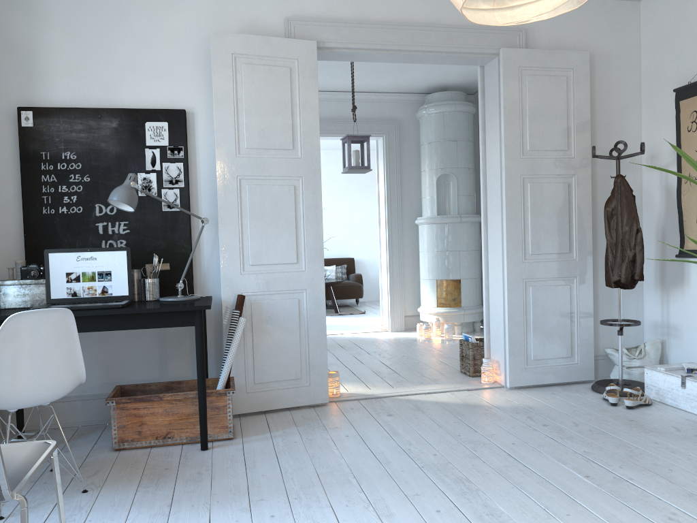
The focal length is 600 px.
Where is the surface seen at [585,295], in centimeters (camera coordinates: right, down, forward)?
(169, 16, 429)

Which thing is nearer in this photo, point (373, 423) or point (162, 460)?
point (162, 460)

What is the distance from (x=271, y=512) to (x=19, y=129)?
2.66 metres

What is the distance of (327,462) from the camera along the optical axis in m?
2.90

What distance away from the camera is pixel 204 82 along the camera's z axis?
12.4 ft

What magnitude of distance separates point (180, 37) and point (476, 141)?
14.8 feet

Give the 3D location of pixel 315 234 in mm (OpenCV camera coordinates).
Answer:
(-212, -244, 3876)

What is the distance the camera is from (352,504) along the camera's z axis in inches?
95.3

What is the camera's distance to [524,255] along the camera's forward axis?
4187 millimetres

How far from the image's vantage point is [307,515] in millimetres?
2333

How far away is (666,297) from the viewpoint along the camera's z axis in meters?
4.26

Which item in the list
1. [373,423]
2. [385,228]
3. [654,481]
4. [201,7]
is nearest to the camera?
[654,481]

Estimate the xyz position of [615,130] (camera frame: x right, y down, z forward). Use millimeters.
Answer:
(1945, -1034, 4393)

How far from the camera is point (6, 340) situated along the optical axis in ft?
7.80

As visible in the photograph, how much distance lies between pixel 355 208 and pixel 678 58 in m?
7.42

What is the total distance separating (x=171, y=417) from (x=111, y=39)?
228cm

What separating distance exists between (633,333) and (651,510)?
2446 millimetres

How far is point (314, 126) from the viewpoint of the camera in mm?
3852

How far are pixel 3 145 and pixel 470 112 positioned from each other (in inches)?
190

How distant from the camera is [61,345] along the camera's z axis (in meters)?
2.53

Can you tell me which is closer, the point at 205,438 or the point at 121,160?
the point at 205,438

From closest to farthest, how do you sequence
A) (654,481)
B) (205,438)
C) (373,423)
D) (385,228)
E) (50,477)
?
1. (654,481)
2. (50,477)
3. (205,438)
4. (373,423)
5. (385,228)
